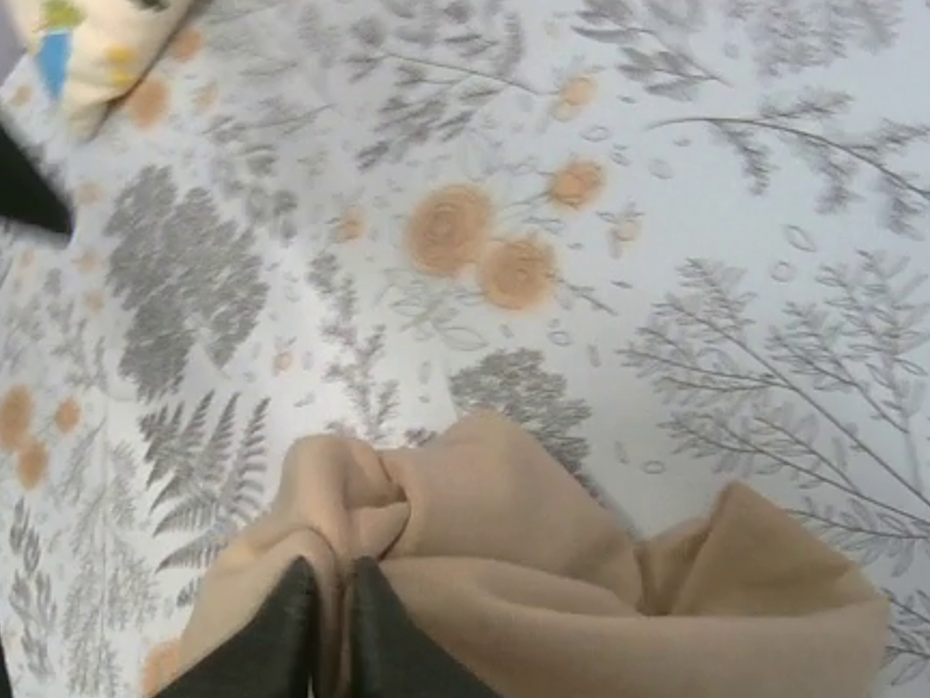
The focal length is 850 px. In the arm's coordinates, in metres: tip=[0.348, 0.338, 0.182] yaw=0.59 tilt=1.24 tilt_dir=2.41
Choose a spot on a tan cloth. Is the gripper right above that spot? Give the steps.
Tan cloth: at (720, 595)
Spot straight below the gripper: (627, 639)
Error right in the picture ≈ 0.033 m
Error up in the picture ≈ 0.010 m
Picture right, in the arm's axes = (cos(yaw), sin(yaw)) = (cos(0.59), sin(0.59)) = (0.831, 0.556)
Picture up, in the arm's axes = (-sin(yaw), cos(yaw)) = (-0.556, 0.831)
Move = error right × picture right + error up × picture up = 0.033 × (0.831, 0.556) + 0.010 × (-0.556, 0.831) = (0.022, 0.027) m
Goal = tip + move = (0.348, 0.338) + (0.022, 0.027) = (0.370, 0.365) m
Distance to move = √(0.022² + 0.027²) = 0.035 m
Lined up (within 0.02 m)? 0.035 ≥ 0.02, so no
